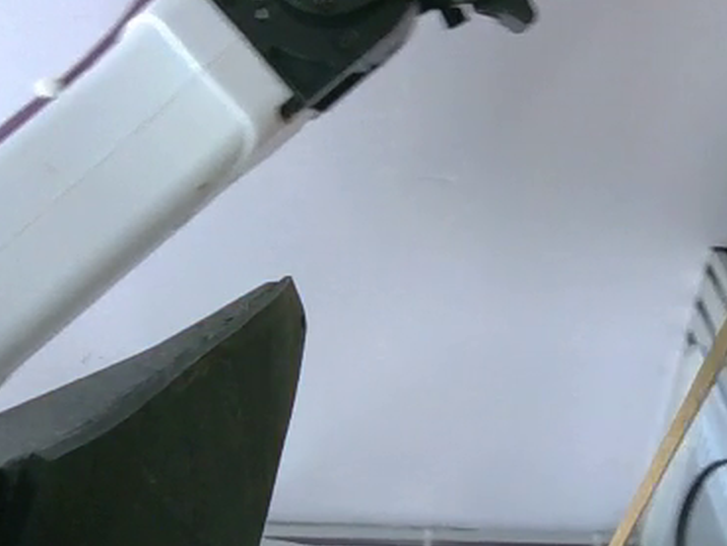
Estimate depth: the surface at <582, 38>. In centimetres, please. Looks like 50.3 cm.
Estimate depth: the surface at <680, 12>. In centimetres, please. Looks like 48.8 cm.
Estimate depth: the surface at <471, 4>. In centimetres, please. Looks like 28.8 cm.
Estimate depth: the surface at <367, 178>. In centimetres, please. Looks like 56.9 cm.
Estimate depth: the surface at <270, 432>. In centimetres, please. Looks like 13.9 cm.
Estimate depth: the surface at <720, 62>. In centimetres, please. Looks like 50.1 cm.
